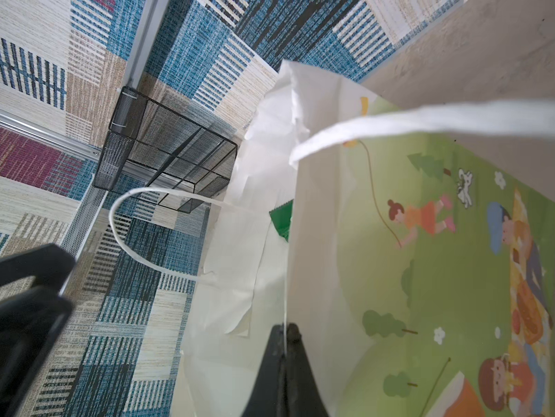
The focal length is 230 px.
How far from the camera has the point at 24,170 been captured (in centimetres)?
71.6

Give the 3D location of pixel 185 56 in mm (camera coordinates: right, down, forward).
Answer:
(-208, -319, 531)

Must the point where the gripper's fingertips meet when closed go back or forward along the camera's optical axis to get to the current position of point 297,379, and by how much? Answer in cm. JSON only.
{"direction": "back", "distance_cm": 2.8}

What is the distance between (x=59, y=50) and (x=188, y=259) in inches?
26.92

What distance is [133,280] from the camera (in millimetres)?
815

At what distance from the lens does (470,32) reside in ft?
1.142

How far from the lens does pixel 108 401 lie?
696 mm

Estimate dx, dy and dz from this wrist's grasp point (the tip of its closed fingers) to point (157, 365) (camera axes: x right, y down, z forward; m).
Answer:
(-0.402, 0.434, 0.696)

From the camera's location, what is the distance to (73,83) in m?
0.601

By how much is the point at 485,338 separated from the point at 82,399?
94.3 cm

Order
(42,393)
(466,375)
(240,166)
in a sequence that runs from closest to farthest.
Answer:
(466,375)
(240,166)
(42,393)

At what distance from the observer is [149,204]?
92.0cm

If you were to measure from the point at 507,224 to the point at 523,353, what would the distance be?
0.091 m

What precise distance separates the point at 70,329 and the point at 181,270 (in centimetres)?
34.0

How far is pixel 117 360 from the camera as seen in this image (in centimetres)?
73.4

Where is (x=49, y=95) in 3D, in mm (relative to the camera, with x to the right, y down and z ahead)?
(-609, -281, 639)

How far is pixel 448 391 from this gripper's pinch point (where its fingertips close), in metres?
0.118

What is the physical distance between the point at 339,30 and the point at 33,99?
817 mm

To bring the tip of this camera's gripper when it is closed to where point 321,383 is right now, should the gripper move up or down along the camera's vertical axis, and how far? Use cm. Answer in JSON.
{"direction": "down", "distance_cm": 2.7}

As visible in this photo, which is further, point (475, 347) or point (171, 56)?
point (171, 56)

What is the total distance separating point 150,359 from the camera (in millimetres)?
784

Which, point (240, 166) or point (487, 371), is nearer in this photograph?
point (487, 371)

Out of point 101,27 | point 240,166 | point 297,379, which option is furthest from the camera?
point 101,27

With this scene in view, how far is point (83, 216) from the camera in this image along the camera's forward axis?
75.2 centimetres

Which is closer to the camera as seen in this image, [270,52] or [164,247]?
[270,52]

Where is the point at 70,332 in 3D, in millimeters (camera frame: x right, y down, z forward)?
(-588, 328, 685)

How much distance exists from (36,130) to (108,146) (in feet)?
1.384
